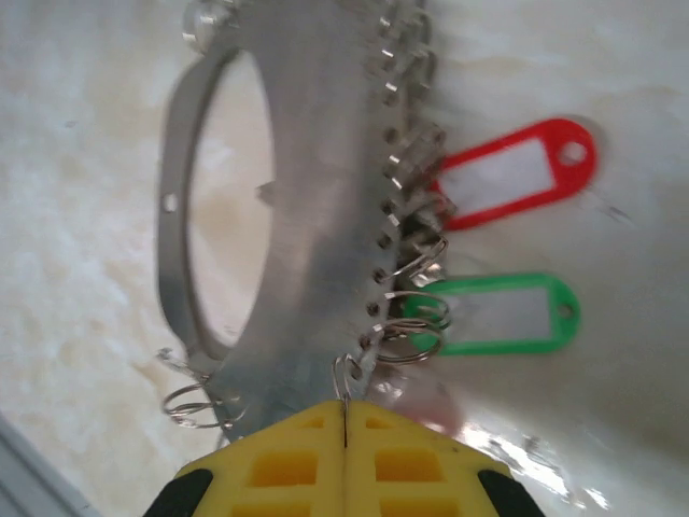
### Is the green key located at (495, 317) on the gripper's right or left side?
Should be right.

### Is the red key located at (518, 173) on the gripper's right or left side?
Should be right.

### How far forward, along the gripper's axis, is the green key located at (495, 317) from the tips of the jaws?
1.4 inches ahead.

### Please tell me the depth of the red key located at (518, 173) as seen from the camera.
Somewhere near 4.7 inches.

### How far is the red key located at (518, 173) from the tool's pointing line, up or down, in the wrist camera image?
Approximately 1.7 inches up.

